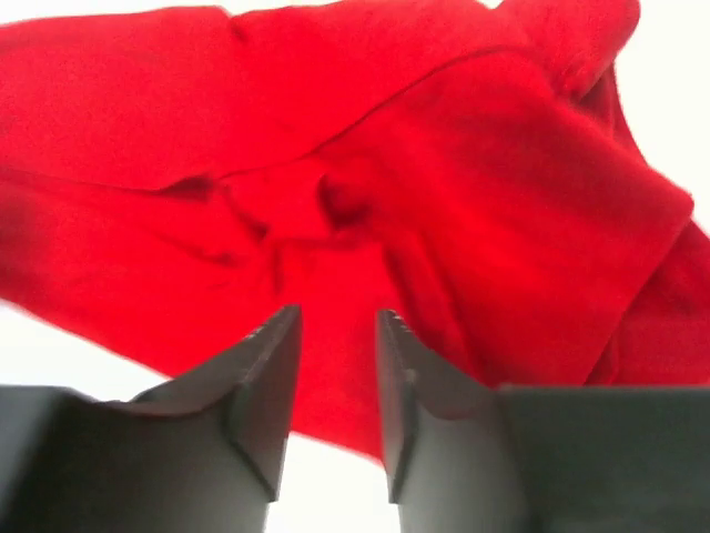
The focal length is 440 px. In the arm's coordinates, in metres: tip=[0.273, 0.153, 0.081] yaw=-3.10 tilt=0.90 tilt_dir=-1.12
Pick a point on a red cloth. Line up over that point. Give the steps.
Red cloth: at (429, 160)
Where the gripper would land: (381, 306)
Offset right in the image ≈ 0.024 m
Offset up in the image ≈ 0.056 m
Image right, in the arm's axes = (cos(yaw), sin(yaw)) = (cos(-3.10), sin(-3.10)) = (-0.999, -0.042)
Image up, in the arm's axes = (-sin(yaw), cos(yaw)) = (0.042, -0.999)
Move = offset right * image right + offset up * image up = 0.024 * (-0.999, -0.042) + 0.056 * (0.042, -0.999) = (-0.022, -0.057) m
New position = tip + move = (0.273, 0.153) + (-0.022, -0.057) = (0.251, 0.096) m
Distance to move = sqrt((-0.022)^2 + (-0.057)^2) = 0.061 m
Lined up to begin with (within 0.02 m)? 0.061 >= 0.02, so no
